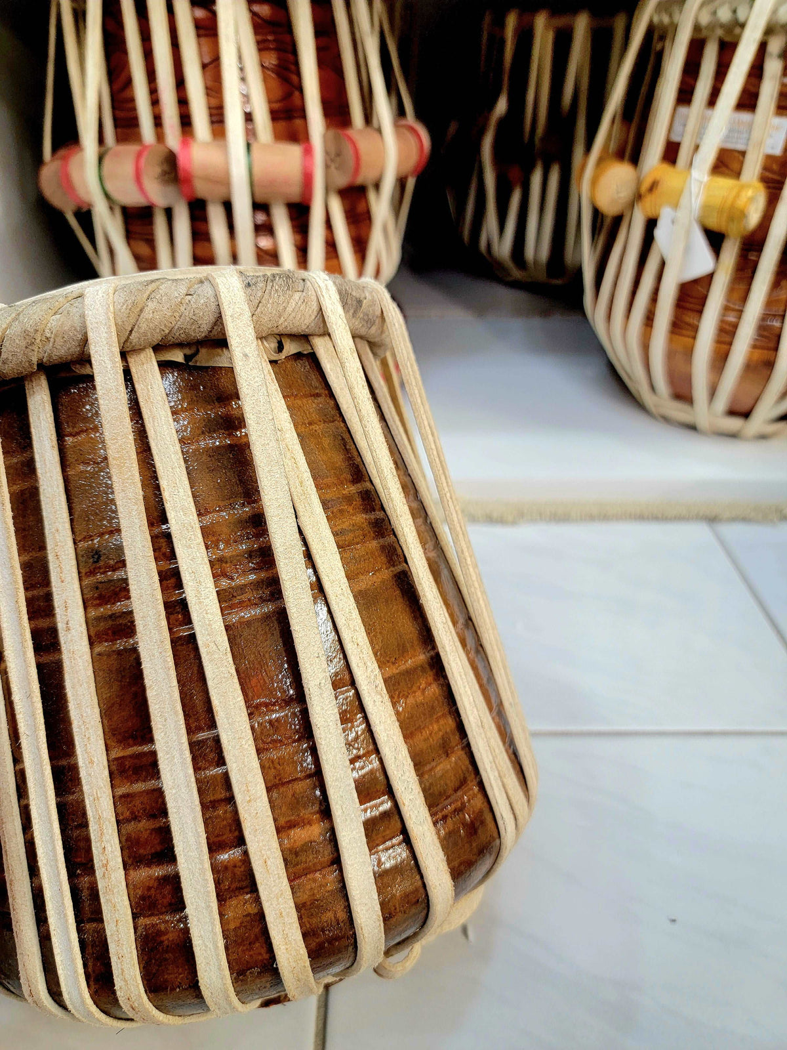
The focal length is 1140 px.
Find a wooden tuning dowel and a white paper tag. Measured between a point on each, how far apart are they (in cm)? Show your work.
Wooden tuning dowel: pixel (115, 176), depth ≈ 63.7 cm
White paper tag: pixel (694, 248), depth ≈ 66.6 cm
Difference across the image ≈ 33.1 cm
Depth difference = 66.6 - 63.7 = 2.9 cm
Total distance = √(difference across the image² + depth difference²) = √(33.1² + 2.9²) = 33.2 cm
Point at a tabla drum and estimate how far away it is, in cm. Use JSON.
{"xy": [532, 138], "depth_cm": 89.2}
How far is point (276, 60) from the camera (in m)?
0.642
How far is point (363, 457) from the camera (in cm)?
42.1
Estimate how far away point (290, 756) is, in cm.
38.8
